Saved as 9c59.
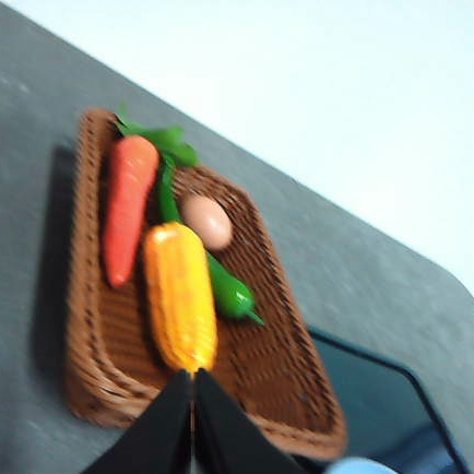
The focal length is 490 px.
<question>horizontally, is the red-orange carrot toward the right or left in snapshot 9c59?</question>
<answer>Left.</answer>
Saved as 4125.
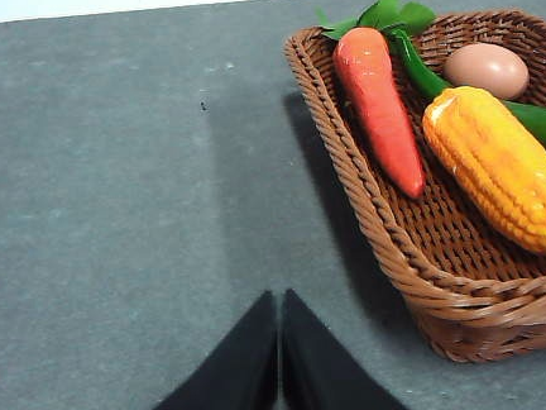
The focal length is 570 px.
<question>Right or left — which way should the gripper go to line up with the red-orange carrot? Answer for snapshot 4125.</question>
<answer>Right.</answer>
